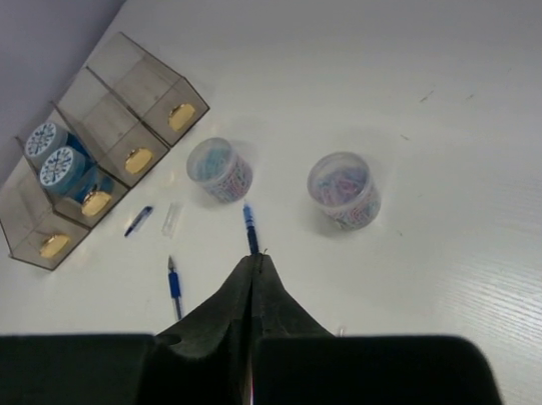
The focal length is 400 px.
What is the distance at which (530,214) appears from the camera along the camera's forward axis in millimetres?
329

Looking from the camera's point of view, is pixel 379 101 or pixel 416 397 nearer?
pixel 416 397

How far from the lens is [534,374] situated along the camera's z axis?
0.917 ft

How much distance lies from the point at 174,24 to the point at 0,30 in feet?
0.940

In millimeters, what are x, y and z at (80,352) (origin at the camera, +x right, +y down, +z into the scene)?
(-16, 13, 32)

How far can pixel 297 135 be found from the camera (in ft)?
1.544

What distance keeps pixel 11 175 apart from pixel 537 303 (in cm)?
70.2

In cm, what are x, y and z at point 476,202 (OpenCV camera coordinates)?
(18.3, 0.0, 35.1)

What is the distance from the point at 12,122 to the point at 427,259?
72.1 centimetres

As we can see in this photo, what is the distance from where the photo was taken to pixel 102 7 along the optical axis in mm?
796

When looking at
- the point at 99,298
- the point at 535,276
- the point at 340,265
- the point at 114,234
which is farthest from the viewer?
the point at 114,234

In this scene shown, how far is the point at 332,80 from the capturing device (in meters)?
0.487

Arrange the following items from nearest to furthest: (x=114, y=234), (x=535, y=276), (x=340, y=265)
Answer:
(x=535, y=276) → (x=340, y=265) → (x=114, y=234)

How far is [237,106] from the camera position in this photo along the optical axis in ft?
1.753

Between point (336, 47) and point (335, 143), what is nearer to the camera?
point (335, 143)

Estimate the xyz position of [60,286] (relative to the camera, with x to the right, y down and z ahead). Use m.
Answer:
(-0.279, 0.112, 0.518)

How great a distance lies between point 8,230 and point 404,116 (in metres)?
0.522

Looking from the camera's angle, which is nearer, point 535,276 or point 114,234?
point 535,276

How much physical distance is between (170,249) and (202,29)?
0.385 m

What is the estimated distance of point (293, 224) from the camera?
1.368 feet

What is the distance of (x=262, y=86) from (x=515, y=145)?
308 millimetres

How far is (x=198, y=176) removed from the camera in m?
0.441

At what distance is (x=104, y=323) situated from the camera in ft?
1.510
